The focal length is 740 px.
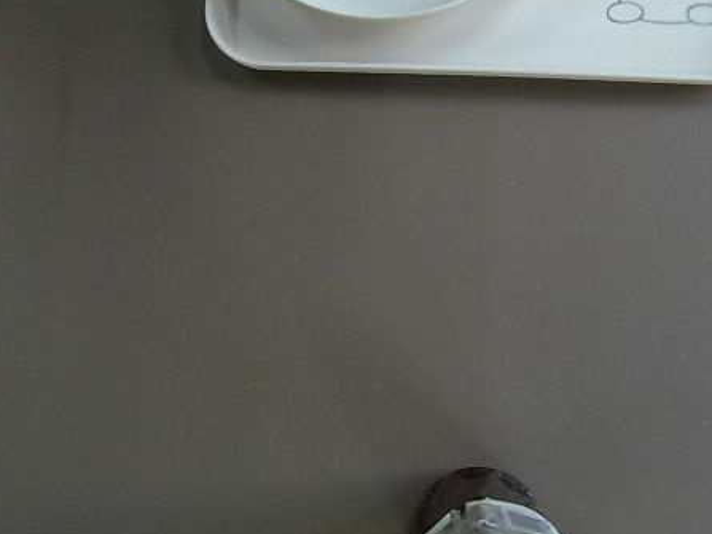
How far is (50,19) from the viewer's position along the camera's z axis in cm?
43.2

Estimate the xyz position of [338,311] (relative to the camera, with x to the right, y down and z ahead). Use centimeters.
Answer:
(-0.9, 2.4, 39.2)

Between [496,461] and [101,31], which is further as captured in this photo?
[101,31]

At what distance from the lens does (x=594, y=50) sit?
1.295 feet

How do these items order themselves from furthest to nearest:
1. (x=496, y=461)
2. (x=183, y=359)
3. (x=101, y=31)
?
1. (x=101, y=31)
2. (x=183, y=359)
3. (x=496, y=461)

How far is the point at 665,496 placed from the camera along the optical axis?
36.2 centimetres

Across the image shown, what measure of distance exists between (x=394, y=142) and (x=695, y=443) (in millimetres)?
219

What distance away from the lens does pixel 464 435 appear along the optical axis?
0.376m

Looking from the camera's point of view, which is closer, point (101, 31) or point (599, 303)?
point (599, 303)

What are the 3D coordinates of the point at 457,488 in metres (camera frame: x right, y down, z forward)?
(0.048, 0.104, 0.342)

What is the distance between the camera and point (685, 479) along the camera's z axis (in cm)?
36.2

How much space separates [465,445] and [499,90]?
19.0 cm

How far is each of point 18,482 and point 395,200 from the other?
25.4cm

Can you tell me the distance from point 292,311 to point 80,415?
128 millimetres

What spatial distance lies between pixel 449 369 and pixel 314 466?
0.087 metres

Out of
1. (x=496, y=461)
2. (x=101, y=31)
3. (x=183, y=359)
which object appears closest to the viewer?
(x=496, y=461)

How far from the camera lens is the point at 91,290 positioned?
1.338 ft

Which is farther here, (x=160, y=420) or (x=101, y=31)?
(x=101, y=31)

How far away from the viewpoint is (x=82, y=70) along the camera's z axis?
1.397 feet

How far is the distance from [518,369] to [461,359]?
0.030 m

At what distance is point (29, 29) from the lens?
43.3 centimetres

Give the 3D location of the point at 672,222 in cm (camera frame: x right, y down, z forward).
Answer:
(16.5, -2.3, 38.0)

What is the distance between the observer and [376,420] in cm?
38.2
